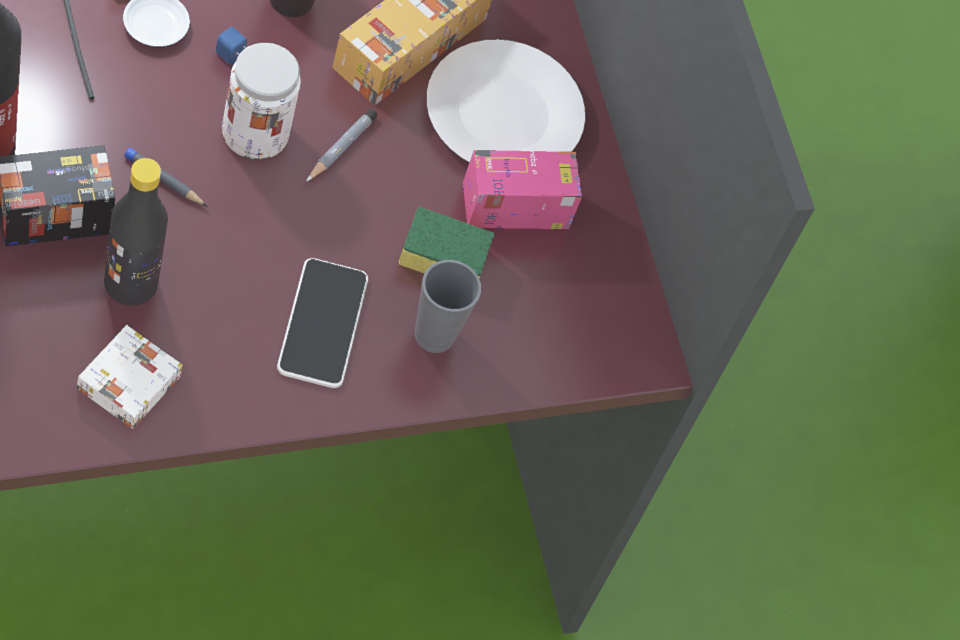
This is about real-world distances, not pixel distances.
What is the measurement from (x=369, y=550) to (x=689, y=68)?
3.302ft

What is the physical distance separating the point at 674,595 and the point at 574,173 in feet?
2.818

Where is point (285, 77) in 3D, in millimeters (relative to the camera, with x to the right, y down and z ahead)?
(-218, -271, 2859)

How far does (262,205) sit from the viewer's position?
2.928 metres

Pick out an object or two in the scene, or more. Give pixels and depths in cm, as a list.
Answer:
- box (129, 376): 275.6 cm
- cup (445, 304): 286.8 cm

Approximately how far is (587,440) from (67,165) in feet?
2.757

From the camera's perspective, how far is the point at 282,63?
286.7 cm

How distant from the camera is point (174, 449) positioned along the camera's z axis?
9.038 ft

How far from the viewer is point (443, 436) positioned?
363.3cm

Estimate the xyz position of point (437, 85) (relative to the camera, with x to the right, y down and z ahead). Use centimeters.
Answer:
(-5.1, -27.9, 303.8)

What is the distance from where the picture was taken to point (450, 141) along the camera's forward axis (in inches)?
118.11

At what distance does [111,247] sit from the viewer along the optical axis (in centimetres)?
275.5

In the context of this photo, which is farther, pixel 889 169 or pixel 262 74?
pixel 889 169

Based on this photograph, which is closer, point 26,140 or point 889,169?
point 26,140

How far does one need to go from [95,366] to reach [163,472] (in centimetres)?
78.7

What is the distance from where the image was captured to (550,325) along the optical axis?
114.95 inches

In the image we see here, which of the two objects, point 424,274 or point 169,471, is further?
point 169,471

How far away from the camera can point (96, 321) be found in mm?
2814
